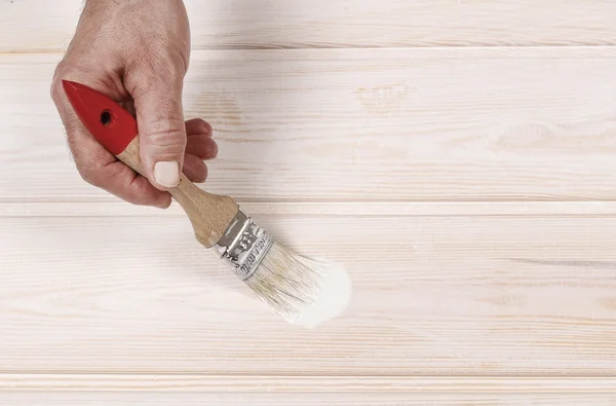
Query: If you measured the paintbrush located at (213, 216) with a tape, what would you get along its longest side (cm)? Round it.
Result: 20
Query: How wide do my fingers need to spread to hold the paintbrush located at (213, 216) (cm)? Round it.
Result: 3
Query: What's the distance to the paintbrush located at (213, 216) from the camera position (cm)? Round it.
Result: 50
